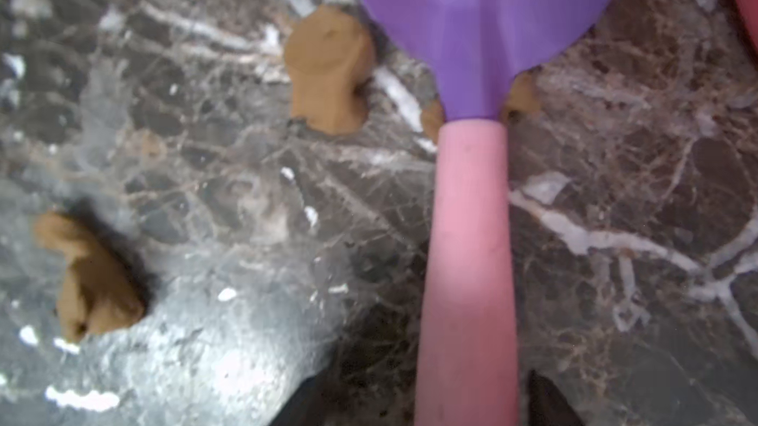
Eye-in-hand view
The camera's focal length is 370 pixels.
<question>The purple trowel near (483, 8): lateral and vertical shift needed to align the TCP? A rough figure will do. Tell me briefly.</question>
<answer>Go 1 centimetre right and 8 centimetres up.</answer>
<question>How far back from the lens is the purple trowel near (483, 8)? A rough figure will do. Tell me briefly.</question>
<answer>Roughly 9 centimetres.</answer>
